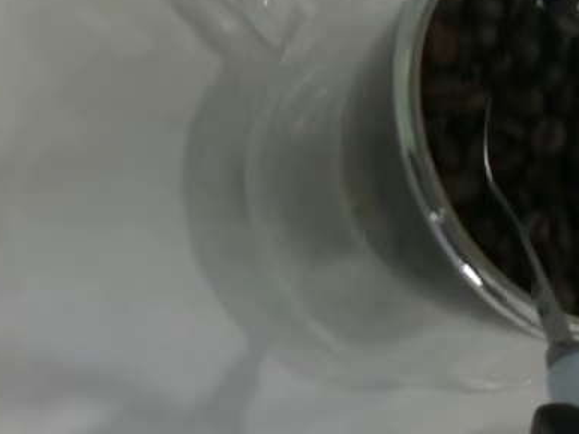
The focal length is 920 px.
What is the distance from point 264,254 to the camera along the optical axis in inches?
9.37

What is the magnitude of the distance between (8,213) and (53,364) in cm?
3.6

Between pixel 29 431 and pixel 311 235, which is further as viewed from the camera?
pixel 311 235

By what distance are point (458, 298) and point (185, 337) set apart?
0.071 m

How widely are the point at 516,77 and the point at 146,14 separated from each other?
98 millimetres

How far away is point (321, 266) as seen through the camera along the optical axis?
0.243 metres

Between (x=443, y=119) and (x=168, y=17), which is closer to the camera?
(x=443, y=119)

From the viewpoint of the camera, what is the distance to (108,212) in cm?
22.3

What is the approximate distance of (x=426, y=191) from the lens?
0.544 ft

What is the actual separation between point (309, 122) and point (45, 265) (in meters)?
0.079

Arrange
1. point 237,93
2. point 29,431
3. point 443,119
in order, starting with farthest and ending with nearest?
point 237,93 → point 29,431 → point 443,119

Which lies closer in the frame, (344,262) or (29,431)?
(29,431)

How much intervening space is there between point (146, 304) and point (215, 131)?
0.050 m

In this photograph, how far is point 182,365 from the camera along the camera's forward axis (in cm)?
22.2

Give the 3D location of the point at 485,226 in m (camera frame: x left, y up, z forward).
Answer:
(-0.038, -0.002, 0.179)

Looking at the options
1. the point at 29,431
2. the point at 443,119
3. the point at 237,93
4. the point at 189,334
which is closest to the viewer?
the point at 443,119

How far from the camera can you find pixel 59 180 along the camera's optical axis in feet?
0.722

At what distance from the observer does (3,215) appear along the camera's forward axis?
0.213 meters

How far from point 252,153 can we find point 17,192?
0.202ft

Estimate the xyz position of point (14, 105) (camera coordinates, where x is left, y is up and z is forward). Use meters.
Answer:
(0.065, 0.026, 0.220)

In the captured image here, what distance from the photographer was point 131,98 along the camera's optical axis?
232mm

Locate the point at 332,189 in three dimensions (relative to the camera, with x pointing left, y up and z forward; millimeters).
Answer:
(-11, 7, 246)

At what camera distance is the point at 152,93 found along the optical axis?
0.771ft
